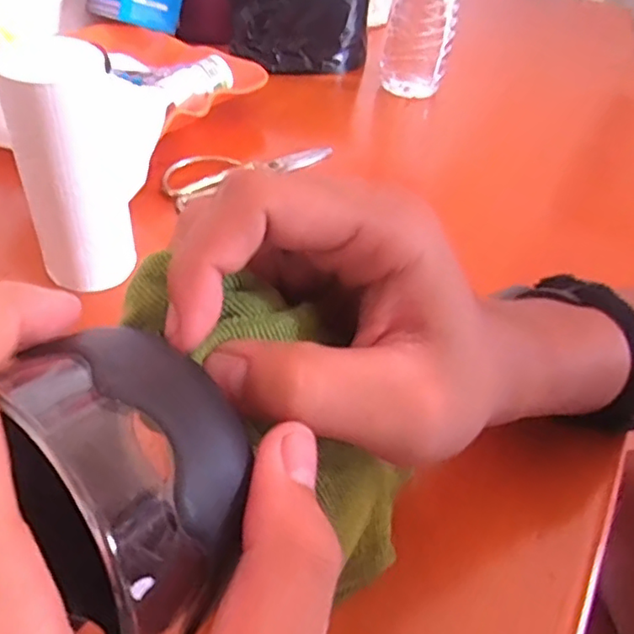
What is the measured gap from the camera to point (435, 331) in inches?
6.89

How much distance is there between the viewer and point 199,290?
154 mm

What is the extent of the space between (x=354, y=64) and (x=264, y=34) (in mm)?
101

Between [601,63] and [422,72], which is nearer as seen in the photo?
[422,72]

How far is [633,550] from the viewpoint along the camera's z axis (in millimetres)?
459

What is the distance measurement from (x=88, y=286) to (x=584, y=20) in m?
0.88

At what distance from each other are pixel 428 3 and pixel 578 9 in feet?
1.52

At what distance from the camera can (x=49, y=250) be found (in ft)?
1.14

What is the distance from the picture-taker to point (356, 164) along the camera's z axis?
694 mm

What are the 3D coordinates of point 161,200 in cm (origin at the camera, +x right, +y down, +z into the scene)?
(-11.3, -8.4, 43.1)

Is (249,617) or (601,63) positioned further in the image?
(601,63)

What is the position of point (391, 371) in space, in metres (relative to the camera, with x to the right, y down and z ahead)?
(0.019, 0.014, 0.163)

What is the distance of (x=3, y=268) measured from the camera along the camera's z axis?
1.549 ft

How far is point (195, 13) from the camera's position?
2.095 ft

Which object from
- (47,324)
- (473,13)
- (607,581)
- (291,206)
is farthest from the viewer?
(473,13)

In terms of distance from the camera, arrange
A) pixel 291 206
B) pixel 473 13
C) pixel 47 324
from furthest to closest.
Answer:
pixel 473 13, pixel 291 206, pixel 47 324

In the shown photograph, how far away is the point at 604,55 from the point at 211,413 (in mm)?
1054

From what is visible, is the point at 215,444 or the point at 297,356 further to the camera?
the point at 297,356

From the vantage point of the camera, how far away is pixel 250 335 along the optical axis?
169 millimetres

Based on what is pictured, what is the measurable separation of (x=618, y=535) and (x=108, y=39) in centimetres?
62.8

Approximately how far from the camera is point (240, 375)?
161mm

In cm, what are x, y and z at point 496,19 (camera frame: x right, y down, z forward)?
(29.6, -49.0, 98.2)

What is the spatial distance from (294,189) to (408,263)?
0.04 metres
